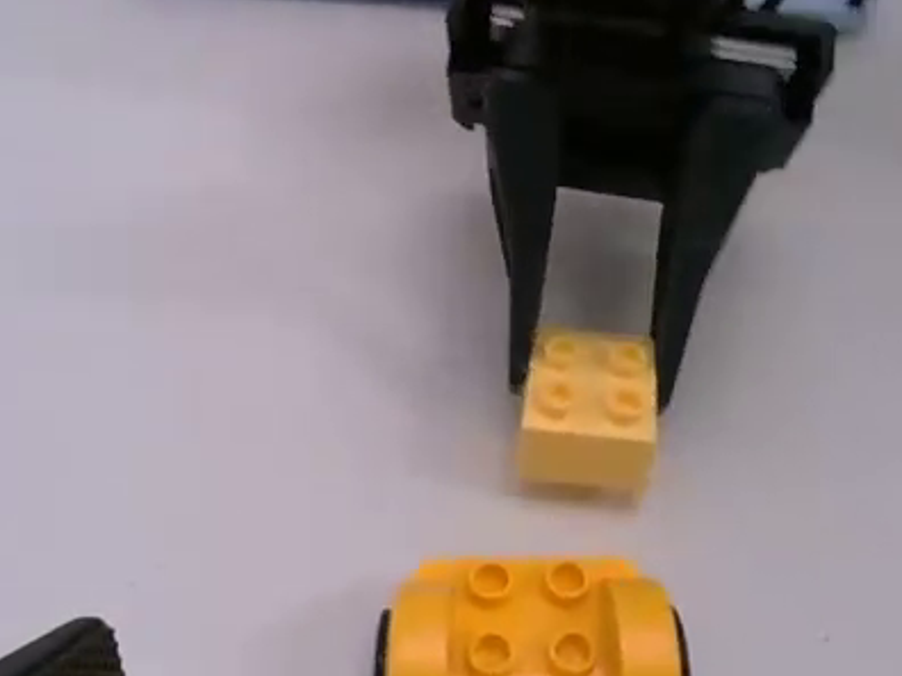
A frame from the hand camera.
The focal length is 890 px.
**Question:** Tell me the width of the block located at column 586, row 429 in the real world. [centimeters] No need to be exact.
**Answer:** 3

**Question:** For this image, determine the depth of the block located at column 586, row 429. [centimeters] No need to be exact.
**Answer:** 21

